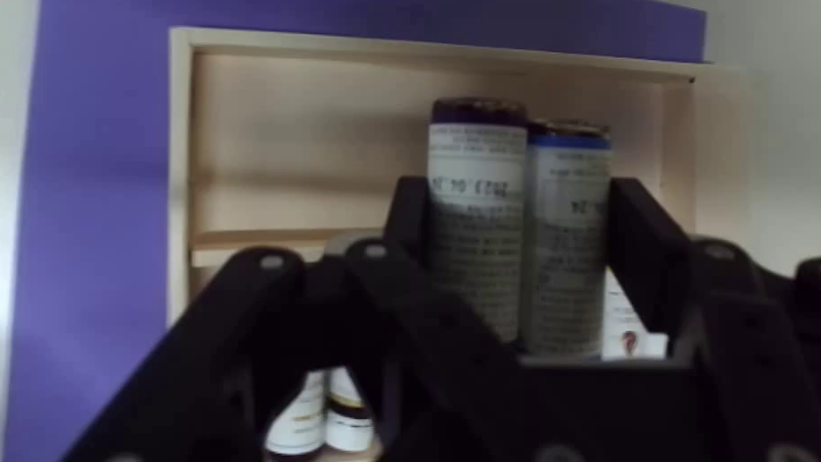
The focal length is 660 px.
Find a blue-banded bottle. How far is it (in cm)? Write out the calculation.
Position in the image: (567, 221)
Edges: (525, 238), (603, 242)
Span in pixels = sqrt((603 - 525)^2 + (242 - 238)^2) = 78 px
Real span: about 1.9 cm
Distance = focal length * real span / span in pixels = 660 * 1.9 / 78 = 16.1 cm
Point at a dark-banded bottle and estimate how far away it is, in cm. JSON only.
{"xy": [477, 202], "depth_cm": 15.0}
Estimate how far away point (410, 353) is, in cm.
9.7
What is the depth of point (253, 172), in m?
0.28
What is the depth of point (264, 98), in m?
0.28
